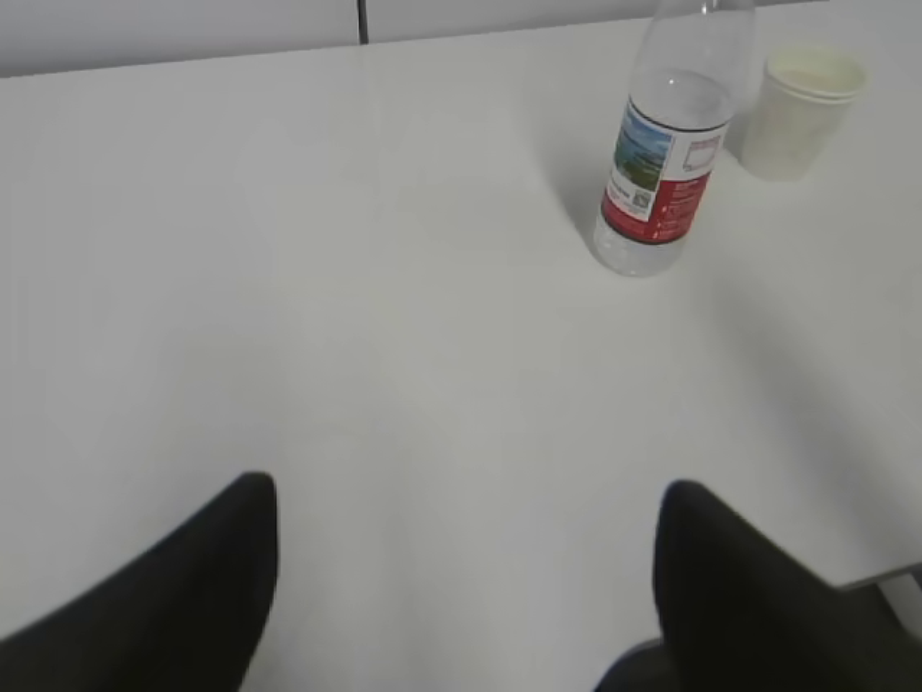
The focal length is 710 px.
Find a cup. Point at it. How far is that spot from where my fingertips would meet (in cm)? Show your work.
Where the fingertips would meet: at (476, 531), depth ≈ 12.0 cm
Cup: at (803, 110), depth ≈ 50.6 cm
Forward = object depth - fingertip depth = 50.6 - 12.0 = 38.6 cm
Right of the fingertips ≈ 24.0 cm
Down from the fingertips ≈ -18.6 cm
Distance = √(forward² + right² + down²) = √(38.6² + 24.0² + (-18.6)²) = 49.1 cm
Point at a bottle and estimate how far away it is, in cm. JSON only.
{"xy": [666, 160], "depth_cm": 40.7}
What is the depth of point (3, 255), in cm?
48.0
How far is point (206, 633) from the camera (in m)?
0.090
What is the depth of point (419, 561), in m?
0.347
